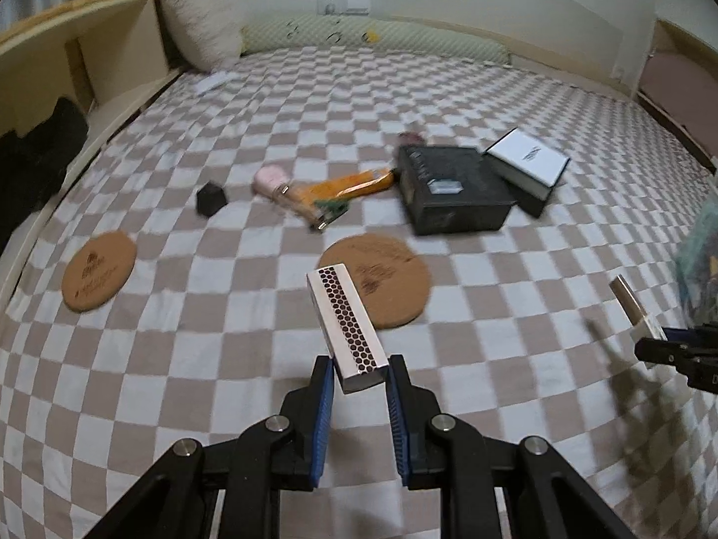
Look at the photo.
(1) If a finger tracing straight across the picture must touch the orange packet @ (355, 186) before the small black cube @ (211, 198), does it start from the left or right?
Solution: right
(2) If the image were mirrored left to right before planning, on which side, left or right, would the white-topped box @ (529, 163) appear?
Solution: left
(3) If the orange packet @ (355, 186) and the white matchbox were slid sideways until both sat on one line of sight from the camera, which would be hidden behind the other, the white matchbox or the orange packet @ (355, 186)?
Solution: the orange packet
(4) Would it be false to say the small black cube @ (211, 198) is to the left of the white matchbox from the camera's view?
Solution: no
